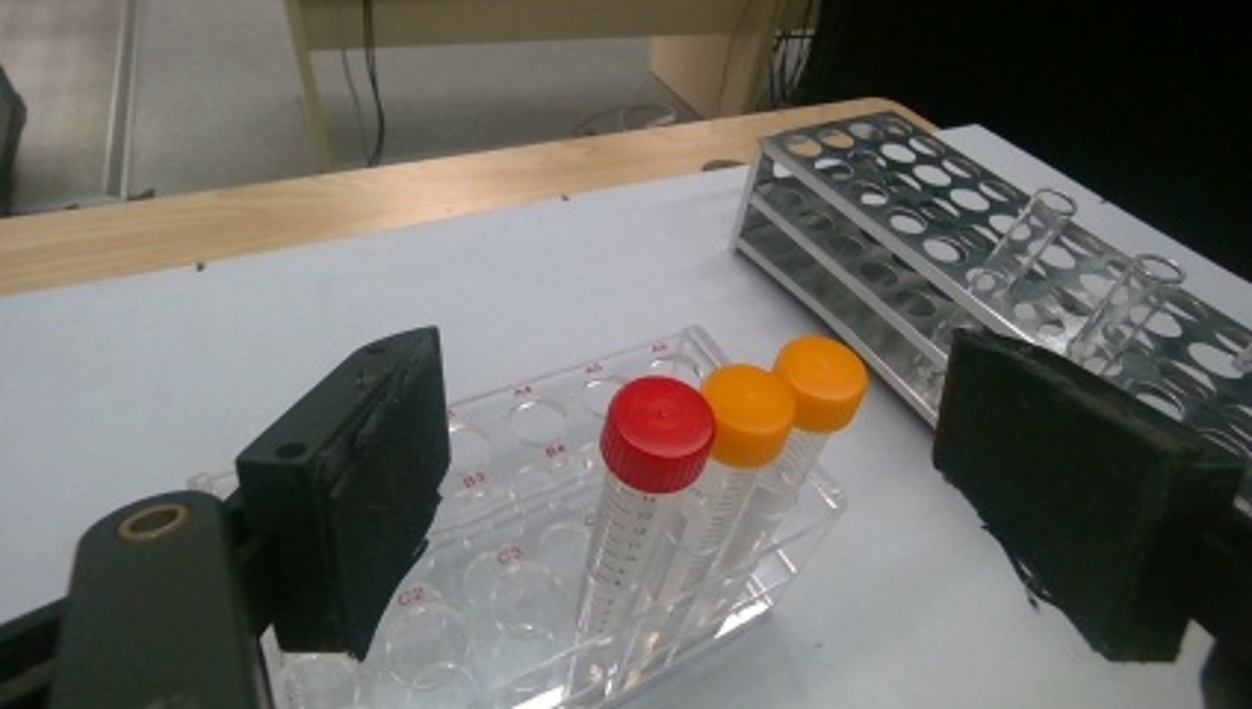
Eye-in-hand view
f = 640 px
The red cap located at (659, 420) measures 19 mm across.
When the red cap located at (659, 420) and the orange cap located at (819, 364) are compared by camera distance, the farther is the orange cap.
